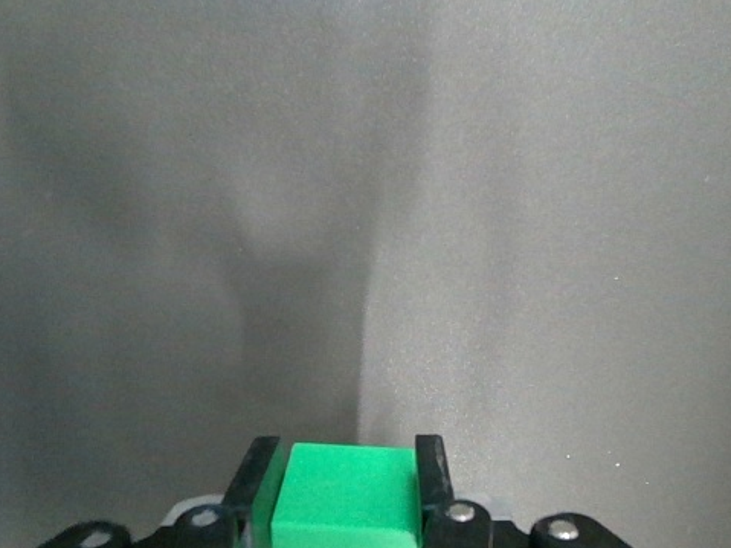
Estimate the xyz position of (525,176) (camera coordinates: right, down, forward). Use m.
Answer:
(0.059, -0.036, 0.216)

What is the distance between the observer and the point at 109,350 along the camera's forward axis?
22.5 centimetres

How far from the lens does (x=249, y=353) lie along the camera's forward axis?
228 mm

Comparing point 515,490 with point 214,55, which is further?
point 515,490

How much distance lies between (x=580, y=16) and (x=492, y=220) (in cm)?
7.8

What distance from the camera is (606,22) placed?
0.204 m

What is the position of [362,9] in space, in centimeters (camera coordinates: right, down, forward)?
(-0.1, -9.0, 20.0)

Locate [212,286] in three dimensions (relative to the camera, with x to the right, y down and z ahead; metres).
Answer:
(-0.056, 0.005, 0.221)

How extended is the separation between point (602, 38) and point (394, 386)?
0.150m

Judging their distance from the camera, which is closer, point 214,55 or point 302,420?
point 214,55

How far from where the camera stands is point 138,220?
0.214m

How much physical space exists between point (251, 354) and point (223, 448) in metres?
0.042

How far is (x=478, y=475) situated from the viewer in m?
0.246

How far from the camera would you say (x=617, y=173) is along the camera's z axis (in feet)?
0.714

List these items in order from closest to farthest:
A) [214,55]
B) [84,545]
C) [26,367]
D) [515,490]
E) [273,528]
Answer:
[84,545]
[273,528]
[214,55]
[26,367]
[515,490]

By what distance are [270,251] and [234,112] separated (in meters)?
0.051

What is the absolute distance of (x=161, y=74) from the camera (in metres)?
0.202

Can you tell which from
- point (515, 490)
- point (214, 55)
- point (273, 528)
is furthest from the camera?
point (515, 490)

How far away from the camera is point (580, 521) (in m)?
0.109

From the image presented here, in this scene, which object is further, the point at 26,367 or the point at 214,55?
the point at 26,367

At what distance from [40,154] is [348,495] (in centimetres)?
15.9

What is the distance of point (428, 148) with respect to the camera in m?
0.212
